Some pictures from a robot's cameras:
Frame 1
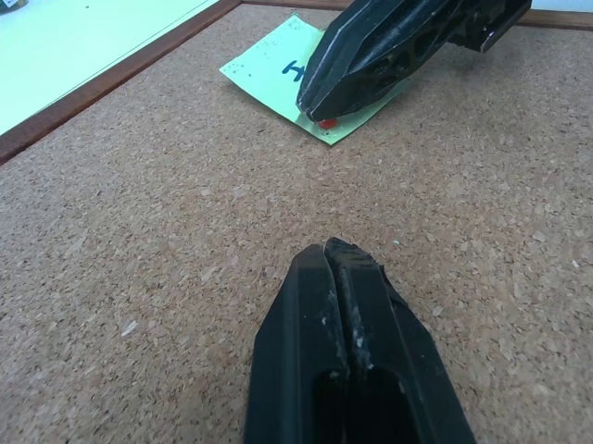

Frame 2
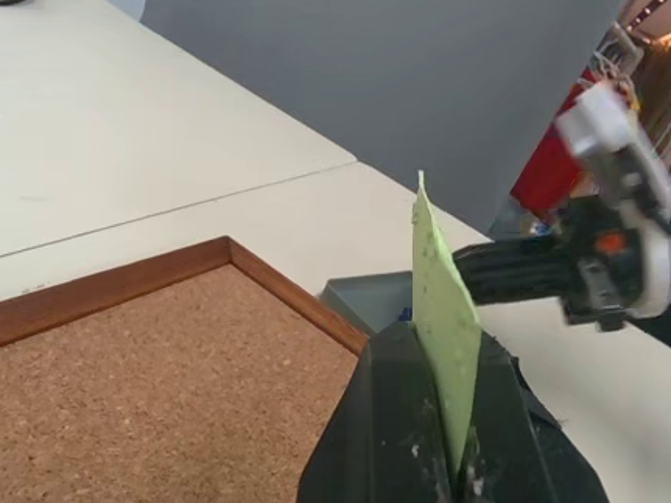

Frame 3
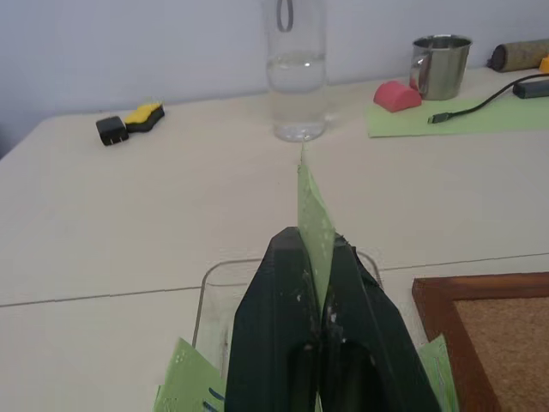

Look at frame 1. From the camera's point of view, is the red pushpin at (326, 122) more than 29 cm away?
nope

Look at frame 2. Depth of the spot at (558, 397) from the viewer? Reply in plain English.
It's about 34.7 cm away.

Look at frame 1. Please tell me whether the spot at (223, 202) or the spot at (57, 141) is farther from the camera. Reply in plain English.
The spot at (57, 141), I'd say.

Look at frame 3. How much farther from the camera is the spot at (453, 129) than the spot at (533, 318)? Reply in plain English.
That's about 21.4 cm.

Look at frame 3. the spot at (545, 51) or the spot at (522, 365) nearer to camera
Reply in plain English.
The spot at (522, 365) is the nearer one.

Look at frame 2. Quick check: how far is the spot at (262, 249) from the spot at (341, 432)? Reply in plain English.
That's roughly 29.8 cm.

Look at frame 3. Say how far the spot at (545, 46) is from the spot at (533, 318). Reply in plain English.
approx 53.3 cm

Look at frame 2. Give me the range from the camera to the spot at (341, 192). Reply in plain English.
It's 52.9 cm away.

